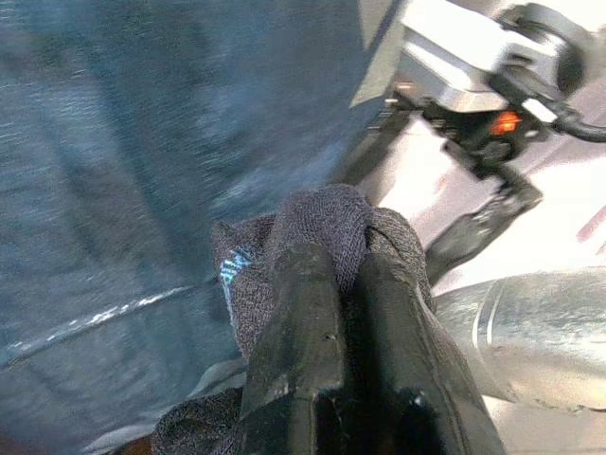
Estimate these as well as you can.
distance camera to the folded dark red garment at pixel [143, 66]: not in the image
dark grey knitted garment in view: YES
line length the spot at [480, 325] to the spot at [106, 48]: 29 cm
